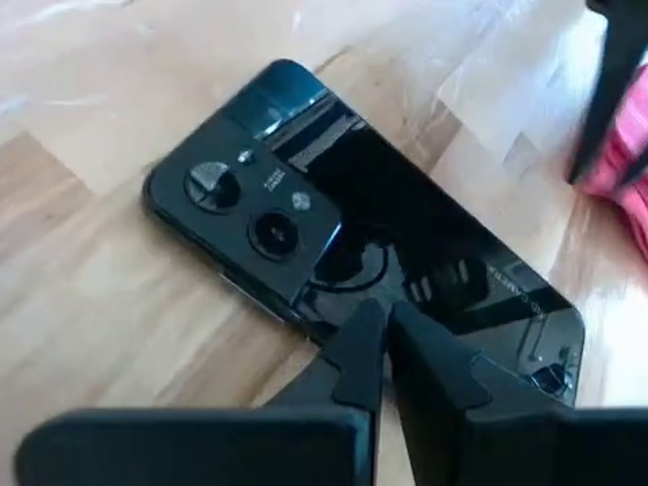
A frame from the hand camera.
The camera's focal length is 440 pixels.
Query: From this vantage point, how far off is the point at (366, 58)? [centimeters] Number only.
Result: 17
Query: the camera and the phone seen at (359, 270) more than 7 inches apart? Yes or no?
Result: no
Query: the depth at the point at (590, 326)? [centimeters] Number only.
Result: 17
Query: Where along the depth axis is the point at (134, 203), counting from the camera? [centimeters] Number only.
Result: 11
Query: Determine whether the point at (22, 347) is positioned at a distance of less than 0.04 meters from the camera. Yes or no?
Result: no
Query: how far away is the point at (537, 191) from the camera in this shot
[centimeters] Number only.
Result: 19
